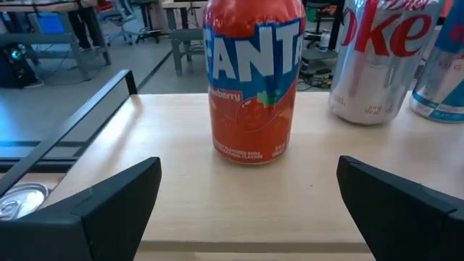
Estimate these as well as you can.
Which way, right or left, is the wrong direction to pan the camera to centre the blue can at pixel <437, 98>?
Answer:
Left
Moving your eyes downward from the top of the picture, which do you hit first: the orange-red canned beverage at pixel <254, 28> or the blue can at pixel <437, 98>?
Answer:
The orange-red canned beverage
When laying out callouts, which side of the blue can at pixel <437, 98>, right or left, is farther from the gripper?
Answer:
Right
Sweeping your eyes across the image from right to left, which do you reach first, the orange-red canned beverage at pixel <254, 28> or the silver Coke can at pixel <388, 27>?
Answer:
The silver Coke can
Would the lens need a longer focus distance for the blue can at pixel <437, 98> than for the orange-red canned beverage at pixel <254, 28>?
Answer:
Yes
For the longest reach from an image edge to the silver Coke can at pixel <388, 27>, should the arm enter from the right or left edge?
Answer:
Left
